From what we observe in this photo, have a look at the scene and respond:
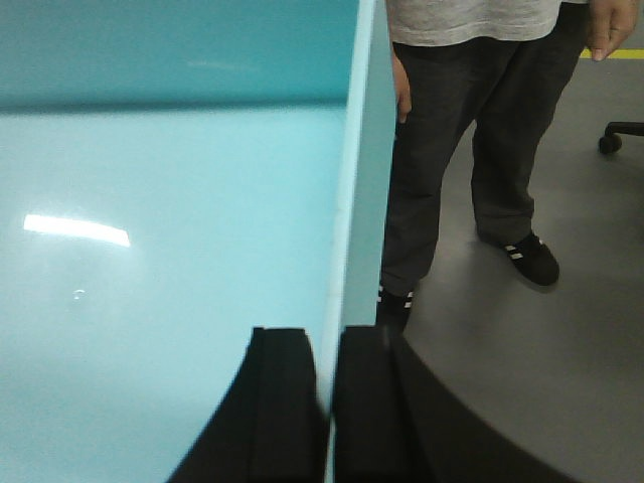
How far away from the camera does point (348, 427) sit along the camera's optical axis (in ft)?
0.275

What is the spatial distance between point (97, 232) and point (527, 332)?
1255 millimetres

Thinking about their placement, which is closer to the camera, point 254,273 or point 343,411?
point 343,411

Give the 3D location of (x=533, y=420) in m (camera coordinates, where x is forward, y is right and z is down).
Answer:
(1.164, 0.491, 0.452)

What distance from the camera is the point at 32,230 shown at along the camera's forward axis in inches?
10.44

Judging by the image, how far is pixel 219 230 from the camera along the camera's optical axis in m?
0.253

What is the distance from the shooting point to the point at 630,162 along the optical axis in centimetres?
160.1

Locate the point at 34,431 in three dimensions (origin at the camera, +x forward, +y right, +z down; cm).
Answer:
(24.7, -14.2, 10.1)

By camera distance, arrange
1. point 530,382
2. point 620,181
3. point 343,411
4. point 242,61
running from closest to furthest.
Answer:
point 343,411 < point 242,61 < point 530,382 < point 620,181

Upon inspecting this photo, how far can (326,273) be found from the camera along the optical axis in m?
0.238

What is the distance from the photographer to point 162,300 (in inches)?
9.90

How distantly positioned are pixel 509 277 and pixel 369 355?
1.417 metres

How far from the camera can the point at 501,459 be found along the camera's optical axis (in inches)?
2.72

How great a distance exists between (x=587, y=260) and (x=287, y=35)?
1.419m

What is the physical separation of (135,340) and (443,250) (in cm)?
131.0

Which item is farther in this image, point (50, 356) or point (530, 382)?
point (530, 382)

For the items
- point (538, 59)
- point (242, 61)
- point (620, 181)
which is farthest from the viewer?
point (620, 181)

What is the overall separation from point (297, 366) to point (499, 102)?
3.050 feet

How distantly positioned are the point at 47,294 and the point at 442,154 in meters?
0.774

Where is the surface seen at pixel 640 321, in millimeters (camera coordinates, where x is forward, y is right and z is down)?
(1302, 826, 249)

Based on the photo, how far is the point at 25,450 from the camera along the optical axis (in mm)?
244

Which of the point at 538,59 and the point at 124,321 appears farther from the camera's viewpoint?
the point at 538,59

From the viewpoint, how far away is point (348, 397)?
0.298 ft
